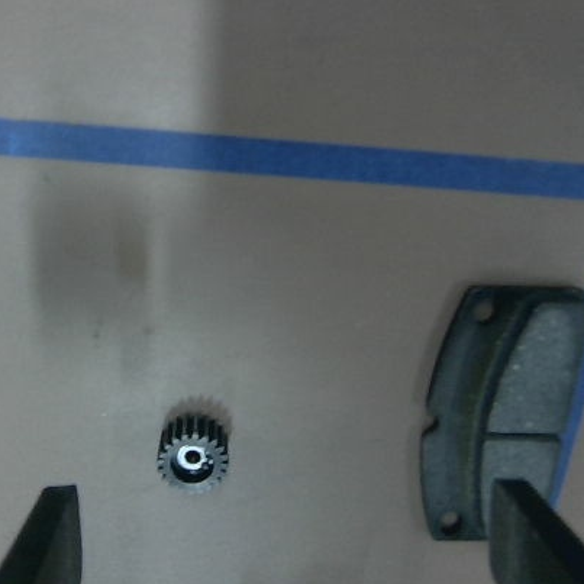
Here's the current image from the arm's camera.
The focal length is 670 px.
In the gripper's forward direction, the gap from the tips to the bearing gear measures 4 cm.
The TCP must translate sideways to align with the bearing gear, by 2 cm to the left.
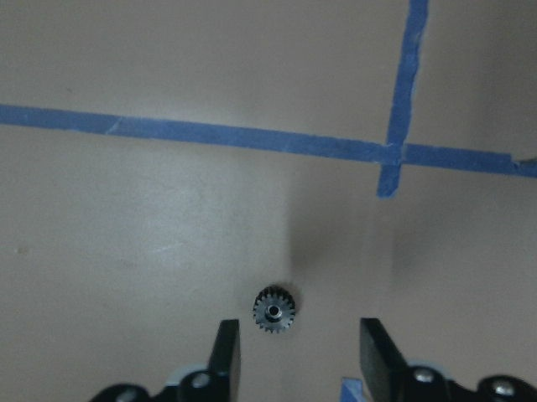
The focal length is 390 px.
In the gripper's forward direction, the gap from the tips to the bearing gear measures 4 cm.
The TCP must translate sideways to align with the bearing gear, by 1 cm to the left.
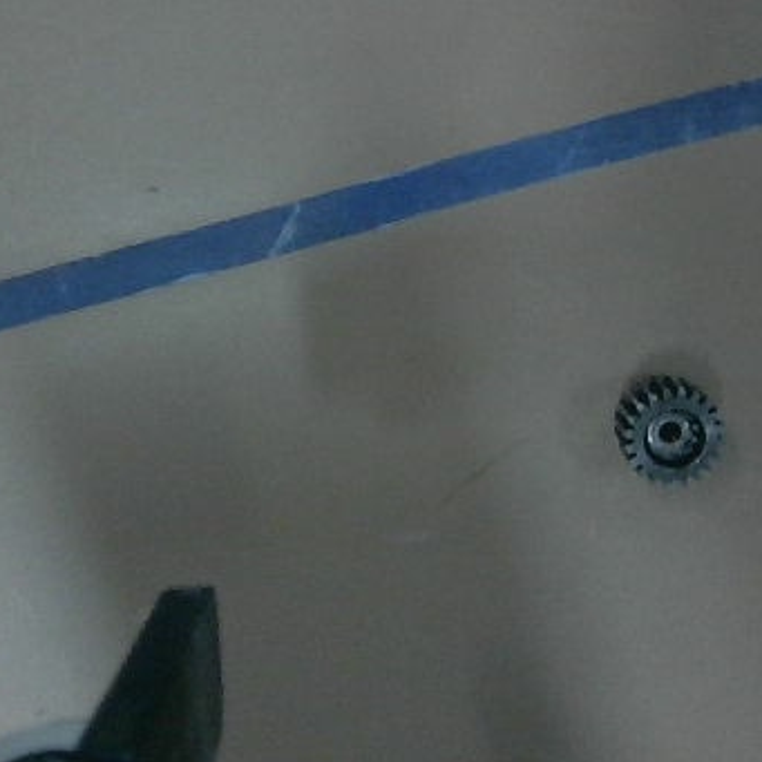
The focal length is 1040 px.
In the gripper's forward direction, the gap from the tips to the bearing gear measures 7 cm.
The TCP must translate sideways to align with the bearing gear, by 3 cm to the right.
